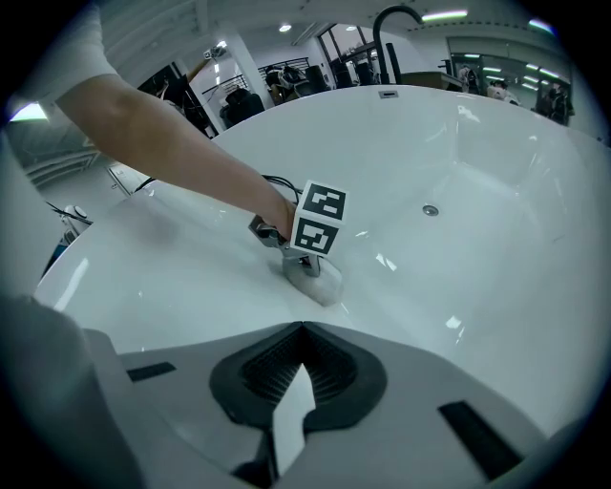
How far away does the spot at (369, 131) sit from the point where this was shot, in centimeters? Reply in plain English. The range from the camera to the spot at (369, 131) is 35.0 cm.
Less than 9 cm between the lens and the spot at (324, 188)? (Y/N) N.
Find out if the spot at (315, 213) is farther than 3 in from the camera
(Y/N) Y.
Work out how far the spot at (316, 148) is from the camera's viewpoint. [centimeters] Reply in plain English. The spot at (316, 148) lies at roughly 33.3 cm from the camera.
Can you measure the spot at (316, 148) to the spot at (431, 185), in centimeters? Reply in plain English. The direct distance between the spot at (316, 148) and the spot at (431, 185) works out to 57.7 cm.
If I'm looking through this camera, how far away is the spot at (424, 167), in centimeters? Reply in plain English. From where the picture was taken, the spot at (424, 167) is about 49.0 cm away.
